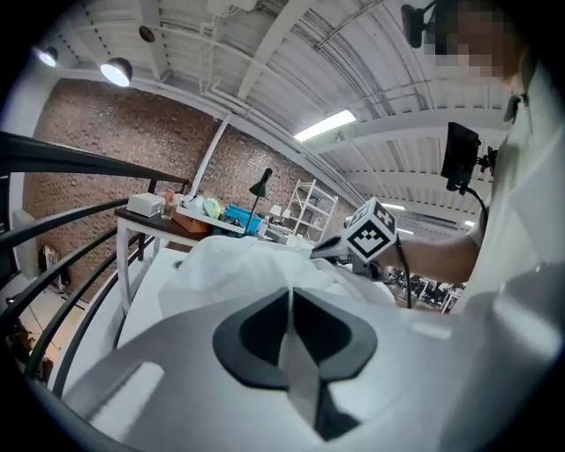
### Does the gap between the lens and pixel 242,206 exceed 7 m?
No.

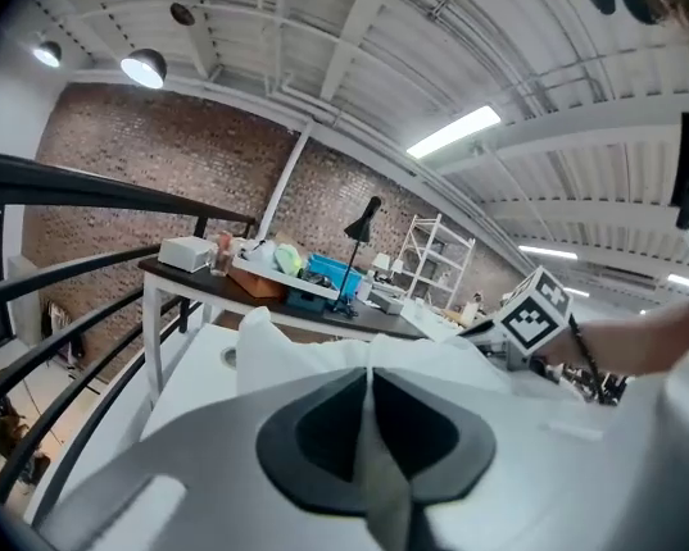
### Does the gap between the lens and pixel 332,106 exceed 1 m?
Yes.

